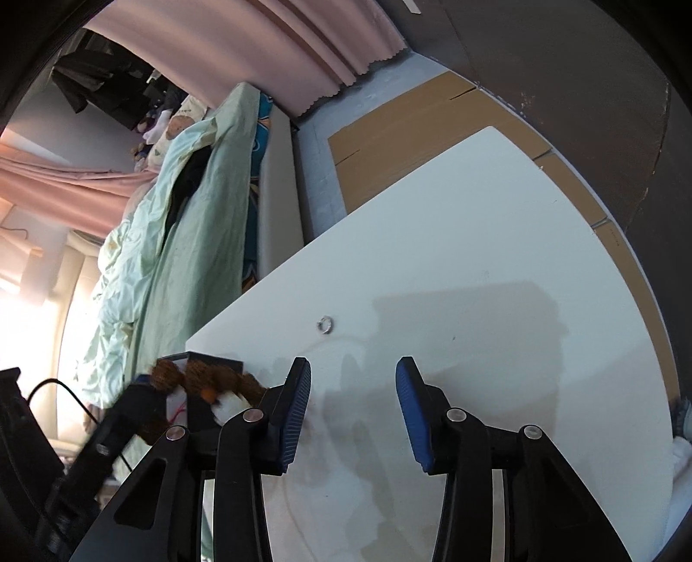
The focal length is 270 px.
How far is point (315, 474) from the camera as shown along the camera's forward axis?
0.159 m

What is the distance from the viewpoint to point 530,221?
0.123 m

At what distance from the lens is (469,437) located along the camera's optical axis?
6.1 centimetres

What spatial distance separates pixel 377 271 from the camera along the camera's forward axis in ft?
0.587

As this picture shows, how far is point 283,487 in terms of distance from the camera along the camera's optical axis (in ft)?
0.560

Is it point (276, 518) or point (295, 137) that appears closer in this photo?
point (276, 518)

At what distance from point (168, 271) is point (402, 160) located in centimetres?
75.9

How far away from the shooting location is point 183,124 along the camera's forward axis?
1122mm

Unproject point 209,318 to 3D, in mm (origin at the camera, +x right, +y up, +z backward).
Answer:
(-229, -34, -394)

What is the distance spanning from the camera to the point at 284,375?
20.3cm

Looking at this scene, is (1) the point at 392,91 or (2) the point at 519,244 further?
(1) the point at 392,91

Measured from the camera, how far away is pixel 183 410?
0.247m

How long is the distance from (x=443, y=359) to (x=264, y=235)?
585mm

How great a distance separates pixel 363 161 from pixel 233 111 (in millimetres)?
560

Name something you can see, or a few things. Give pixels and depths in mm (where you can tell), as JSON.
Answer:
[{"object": "small silver ring", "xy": [324, 323]}, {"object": "brown bracelet", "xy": [203, 373]}, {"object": "table", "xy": [476, 242], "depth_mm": 142}]

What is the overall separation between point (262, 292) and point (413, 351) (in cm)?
16.2

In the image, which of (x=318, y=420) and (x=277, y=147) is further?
(x=277, y=147)

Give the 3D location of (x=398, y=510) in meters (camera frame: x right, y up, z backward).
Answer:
(0.029, -0.127, -0.120)
